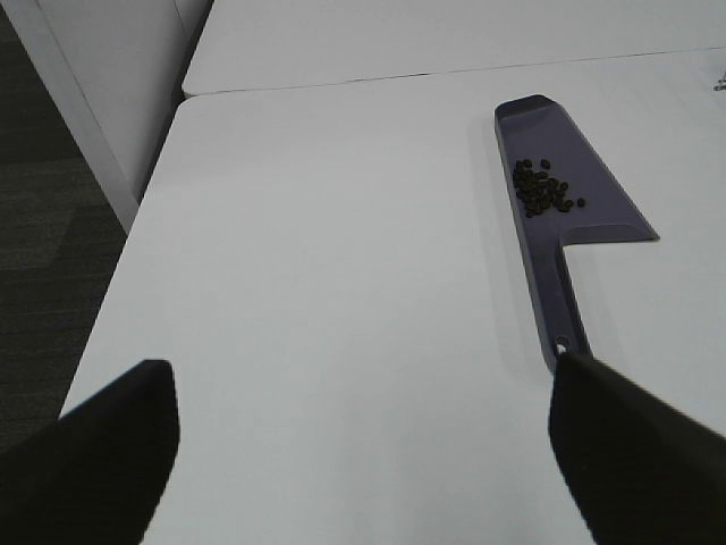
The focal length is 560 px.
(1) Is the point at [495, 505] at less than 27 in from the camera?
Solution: yes
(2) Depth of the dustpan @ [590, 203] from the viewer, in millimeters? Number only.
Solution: 499
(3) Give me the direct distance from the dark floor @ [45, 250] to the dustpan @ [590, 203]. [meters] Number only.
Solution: 1.335
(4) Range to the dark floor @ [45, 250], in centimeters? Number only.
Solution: 140.0
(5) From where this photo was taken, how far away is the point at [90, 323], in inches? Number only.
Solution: 48.7
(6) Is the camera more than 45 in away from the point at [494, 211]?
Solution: no
